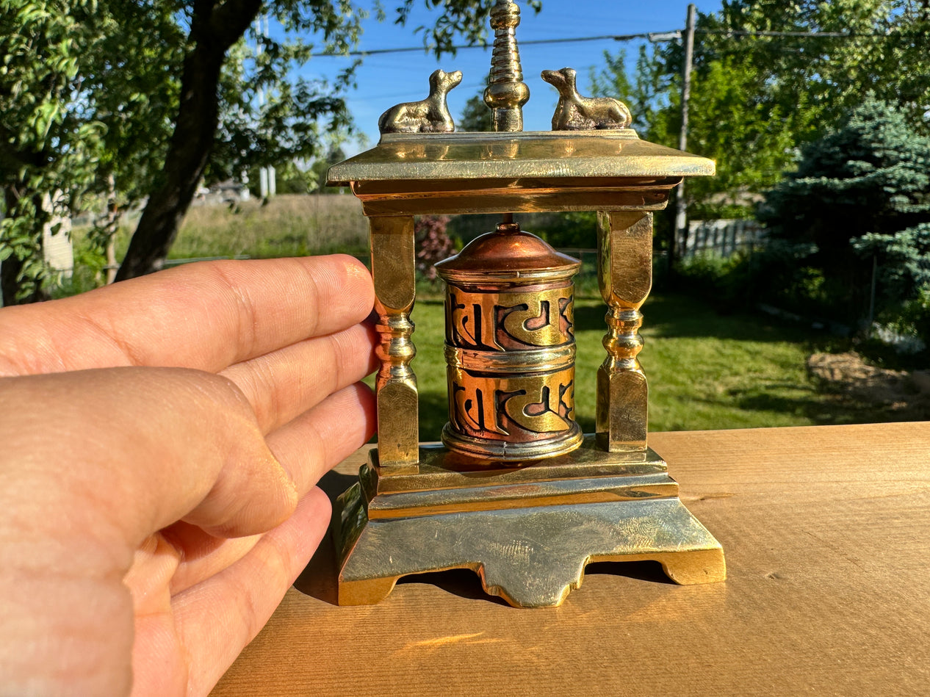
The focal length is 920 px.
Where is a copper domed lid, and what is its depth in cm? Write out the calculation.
Location: (507, 258)
Edges: (435, 264), (579, 261)
Size in pixels = sqrt((579 - 435)^2 + (264 - 261)^2) = 144 px
Real size: about 3.3 cm
Distance = focal length * real size / size in pixels = 920 * 3.3 / 144 = 21.1 cm
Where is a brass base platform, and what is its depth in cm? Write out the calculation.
Location: (517, 524)
Edges: (332, 527), (698, 521)
Size in pixels = sqrt((698 - 332)^2 + (527 - 521)^2) = 366 px
Real size: about 8.3 cm
Distance = focal length * real size / size in pixels = 920 * 8.3 / 366 = 20.9 cm
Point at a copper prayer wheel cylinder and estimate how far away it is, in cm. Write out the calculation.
Location: (510, 348)
Edges: (506, 222), (513, 460)
Size in pixels = sqrt((513 - 506)^2 + (460 - 222)^2) = 238 px
Real size: about 5.5 cm
Distance = focal length * real size / size in pixels = 920 * 5.5 / 238 = 21.3 cm
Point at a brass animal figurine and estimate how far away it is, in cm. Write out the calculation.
Location: (584, 106)
Edges: (541, 78), (625, 127)
Size in pixels = sqrt((625 - 541)^2 + (127 - 78)^2) = 97 px
Real size: about 2.3 cm
Distance = focal length * real size / size in pixels = 920 * 2.3 / 97 = 21.8 cm
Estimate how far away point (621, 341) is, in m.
0.217
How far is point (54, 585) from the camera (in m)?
0.112
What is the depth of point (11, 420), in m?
0.118
